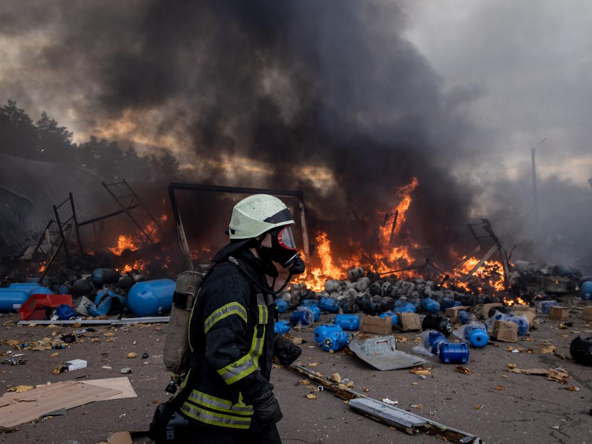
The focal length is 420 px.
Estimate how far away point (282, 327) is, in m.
7.590
